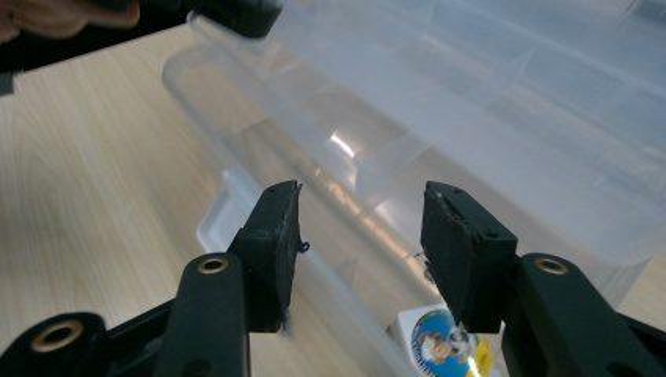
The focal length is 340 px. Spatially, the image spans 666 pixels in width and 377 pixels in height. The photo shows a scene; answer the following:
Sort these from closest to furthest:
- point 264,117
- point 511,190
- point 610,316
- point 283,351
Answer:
point 610,316, point 283,351, point 511,190, point 264,117

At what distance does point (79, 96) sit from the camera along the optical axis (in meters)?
0.386

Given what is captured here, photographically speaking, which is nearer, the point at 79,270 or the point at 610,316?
the point at 610,316

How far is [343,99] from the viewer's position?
397 millimetres

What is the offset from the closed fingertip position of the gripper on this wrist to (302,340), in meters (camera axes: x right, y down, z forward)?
(-0.030, 0.101, 0.129)

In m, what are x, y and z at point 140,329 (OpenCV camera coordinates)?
(-0.035, 0.026, 0.062)

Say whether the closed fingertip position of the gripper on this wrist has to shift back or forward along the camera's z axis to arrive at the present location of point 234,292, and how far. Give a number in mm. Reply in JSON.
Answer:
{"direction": "back", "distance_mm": 51}

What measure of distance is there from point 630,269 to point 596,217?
1.89 inches

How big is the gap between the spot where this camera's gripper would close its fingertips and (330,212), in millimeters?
194

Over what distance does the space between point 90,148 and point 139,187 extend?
0.080 metres

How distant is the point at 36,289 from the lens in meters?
0.255

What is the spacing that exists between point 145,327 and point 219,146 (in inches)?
7.30

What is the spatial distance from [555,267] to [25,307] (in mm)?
329

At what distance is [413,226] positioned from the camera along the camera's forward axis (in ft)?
0.984

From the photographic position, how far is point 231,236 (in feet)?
0.719

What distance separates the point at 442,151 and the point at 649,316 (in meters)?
0.207

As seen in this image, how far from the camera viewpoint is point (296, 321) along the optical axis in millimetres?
249

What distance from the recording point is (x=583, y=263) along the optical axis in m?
0.285

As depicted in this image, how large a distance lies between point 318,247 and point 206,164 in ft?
0.462

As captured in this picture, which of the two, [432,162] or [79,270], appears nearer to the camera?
[79,270]

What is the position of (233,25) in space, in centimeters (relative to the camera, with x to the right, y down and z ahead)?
(-4.7, -7.7, 16.1)

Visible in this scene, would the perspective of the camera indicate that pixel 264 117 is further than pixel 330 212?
Yes

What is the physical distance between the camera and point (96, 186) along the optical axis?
313 mm

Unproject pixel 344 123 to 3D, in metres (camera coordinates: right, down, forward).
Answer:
(0.013, -0.071, 0.375)

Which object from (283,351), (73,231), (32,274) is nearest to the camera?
(283,351)

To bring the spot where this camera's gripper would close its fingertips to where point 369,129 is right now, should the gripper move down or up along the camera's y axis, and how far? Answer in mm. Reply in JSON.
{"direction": "up", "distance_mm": 70}

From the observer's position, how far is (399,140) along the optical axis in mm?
354
